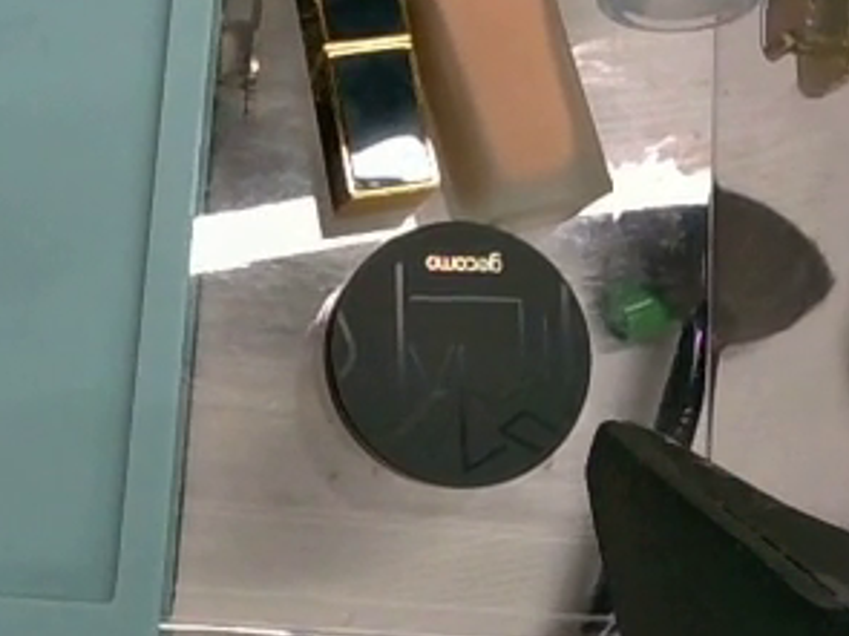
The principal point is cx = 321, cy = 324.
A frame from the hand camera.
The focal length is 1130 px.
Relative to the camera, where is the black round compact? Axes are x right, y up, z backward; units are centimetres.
(3.1, -0.7, -25.9)
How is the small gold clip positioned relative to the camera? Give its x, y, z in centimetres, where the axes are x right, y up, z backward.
(11.6, 7.5, -26.5)
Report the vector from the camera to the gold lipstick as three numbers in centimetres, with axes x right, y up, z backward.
(1.0, 6.6, -27.2)
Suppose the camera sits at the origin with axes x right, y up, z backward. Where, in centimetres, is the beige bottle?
(4.1, 6.5, -26.9)
